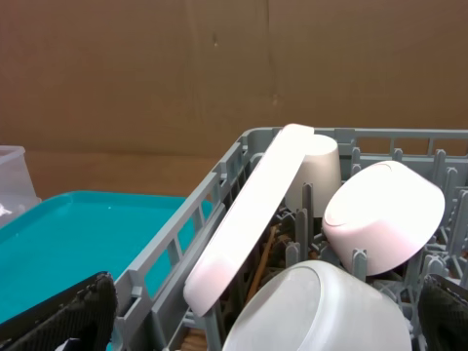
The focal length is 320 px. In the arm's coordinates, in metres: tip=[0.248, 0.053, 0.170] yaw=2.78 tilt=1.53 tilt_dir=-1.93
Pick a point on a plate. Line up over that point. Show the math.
Plate: pixel (249, 214)
Going straight down, the gripper lands: below the picture
Gap right in the picture ≈ -0.014 m
Gap up in the picture ≈ 0.101 m
Picture right, in the arm's axes = (cos(yaw), sin(yaw)) = (cos(2.78), sin(2.78)) = (-0.935, 0.354)
Picture up, in the arm's axes = (-sin(yaw), cos(yaw)) = (-0.354, -0.935)
Move = gap right · picture right + gap up · picture up = -0.014 · (-0.935, 0.354) + 0.101 · (-0.354, -0.935) = (-0.023, -0.099) m
Goal = tip + move = (0.248, 0.053) + (-0.023, -0.099) = (0.225, -0.046) m
Distance to move = √((-0.023)² + (-0.099)²) = 0.102 m
Lined up before moving (within 0.02 m)? 0.102 ≥ 0.02, so no
